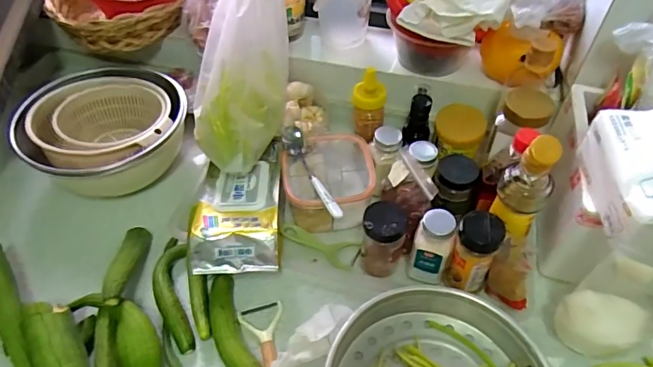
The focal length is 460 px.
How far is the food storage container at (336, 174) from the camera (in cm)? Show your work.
Opposite edges: (328, 133), (328, 231)
Real span parallel to the image plane: about 15.5 cm
Apparent span = 231 - 133 = 98 px
Depth = focal length * real span / apparent span = 460 * 15.5 / 98 = 72.8 cm
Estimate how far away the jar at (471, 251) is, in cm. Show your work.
Opposite edges: (487, 211), (464, 291)
Real span parallel to the image plane: about 10.8 cm
Apparent span = sqrt((487 - 464)^2 + (291 - 211)^2) = 83 px
Depth = focal length * real span / apparent span = 460 * 10.8 / 83 = 59.9 cm
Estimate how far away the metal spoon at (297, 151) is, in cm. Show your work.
Opposite edges: (286, 126), (332, 218)
Real span parallel to the image plane: about 14.8 cm
Apparent span = sqrt((332 - 286)^2 + (218 - 126)^2) = 103 px
Depth = focal length * real span / apparent span = 460 * 14.8 / 103 = 66.1 cm
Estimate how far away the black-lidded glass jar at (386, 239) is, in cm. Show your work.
Opposite edges: (386, 200), (381, 277)
Real span parallel to the image plane: about 10.7 cm
Apparent span = sqrt((386 - 381)^2 + (277 - 200)^2) = 77 px
Depth = focal length * real span / apparent span = 460 * 10.7 / 77 = 63.9 cm
